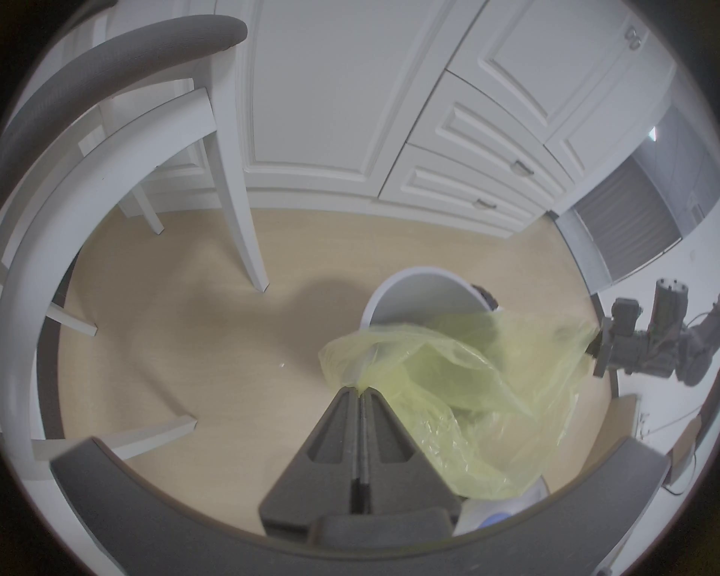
**Question:** I'm trying to figure out if the point at (247, 139) or the point at (511, 167) is closer to the camera. Which?
**Answer:** The point at (247, 139).

**Question:** What's the range from the camera to the point at (227, 369)?
**Answer:** Roughly 32.3 cm.

**Question:** How far is the point at (227, 369) away from the point at (488, 239)?
**Answer:** Roughly 105.9 cm.

**Question:** Distance of the point at (458, 144) from the lens?
**Answer:** Roughly 37.5 cm.

**Question:** Along the viewing direction, how far away is the point at (488, 239)?
**Answer:** Roughly 79.2 cm.

